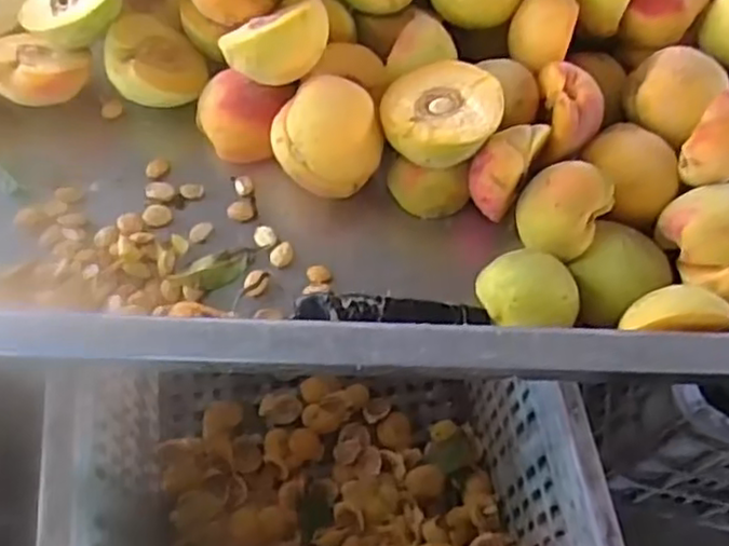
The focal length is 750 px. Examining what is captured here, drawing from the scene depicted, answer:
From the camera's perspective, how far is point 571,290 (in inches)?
14.92

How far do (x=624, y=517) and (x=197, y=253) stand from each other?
61.5cm

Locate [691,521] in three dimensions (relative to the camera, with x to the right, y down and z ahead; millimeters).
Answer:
(351, 267, 792)

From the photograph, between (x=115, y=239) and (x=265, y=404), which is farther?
(x=265, y=404)

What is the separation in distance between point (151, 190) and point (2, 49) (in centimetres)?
12.3

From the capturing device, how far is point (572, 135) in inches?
16.59

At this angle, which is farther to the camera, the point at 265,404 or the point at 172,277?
the point at 265,404

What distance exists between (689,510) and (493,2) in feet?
1.978

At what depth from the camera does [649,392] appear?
2.135ft

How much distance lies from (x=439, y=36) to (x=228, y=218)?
0.165 metres

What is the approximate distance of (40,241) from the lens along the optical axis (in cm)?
41.5

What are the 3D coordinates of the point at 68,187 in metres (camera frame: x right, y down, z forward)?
(-0.173, -0.050, 0.439)

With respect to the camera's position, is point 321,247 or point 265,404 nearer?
point 321,247

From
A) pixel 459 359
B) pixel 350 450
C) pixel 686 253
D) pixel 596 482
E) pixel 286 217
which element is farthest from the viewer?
pixel 350 450

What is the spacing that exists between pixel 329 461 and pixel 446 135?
466 millimetres

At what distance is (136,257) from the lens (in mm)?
409

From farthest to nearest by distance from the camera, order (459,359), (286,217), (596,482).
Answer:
(596,482)
(286,217)
(459,359)

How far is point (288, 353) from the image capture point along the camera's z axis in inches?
13.42

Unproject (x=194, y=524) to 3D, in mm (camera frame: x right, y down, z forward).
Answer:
(-161, 239, 709)

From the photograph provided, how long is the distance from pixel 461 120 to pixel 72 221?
0.224 meters

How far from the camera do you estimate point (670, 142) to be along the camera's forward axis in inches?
16.57

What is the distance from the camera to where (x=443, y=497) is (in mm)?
724

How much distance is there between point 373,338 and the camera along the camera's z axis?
1.129ft
